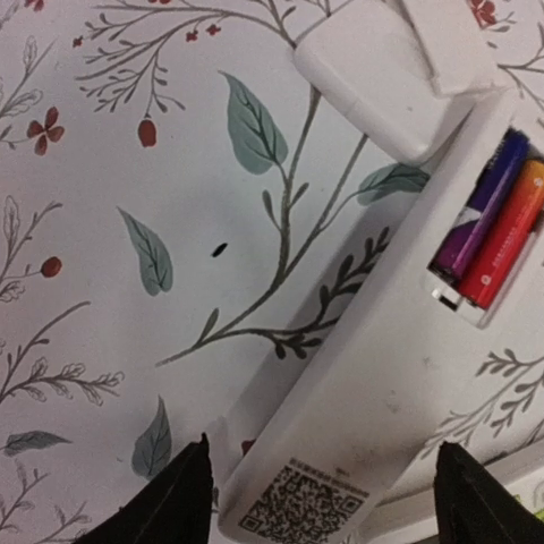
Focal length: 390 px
Prompt: Quick one: is the red-orange battery at (482, 282) right or left of the gripper in the frame?
Response: right

Prompt: Is the purple-blue battery at (465, 238) left of the robot's gripper in this frame?
Response: no

